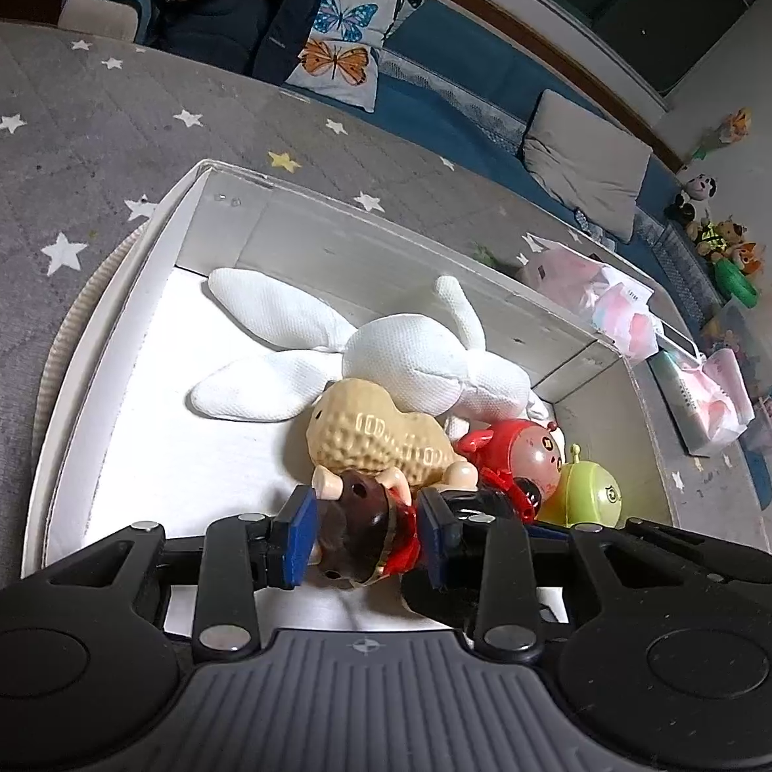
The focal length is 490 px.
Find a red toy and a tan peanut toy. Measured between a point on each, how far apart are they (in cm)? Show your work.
Red toy: at (516, 456), depth ≈ 22.2 cm
Tan peanut toy: at (359, 429), depth ≈ 19.1 cm
Difference across the image ≈ 7.5 cm
Depth difference = 22.2 − 19.1 = 3.1 cm
Distance = √(difference across the image² + depth difference²) = √(7.5² + 3.1²) = 8.1 cm
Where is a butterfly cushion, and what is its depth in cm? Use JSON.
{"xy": [333, 67], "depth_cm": 118.8}
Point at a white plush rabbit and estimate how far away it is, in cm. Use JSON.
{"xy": [431, 370], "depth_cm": 22.1}
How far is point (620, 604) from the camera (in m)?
0.06
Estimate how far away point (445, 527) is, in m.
0.11
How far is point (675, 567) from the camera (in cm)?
7.0
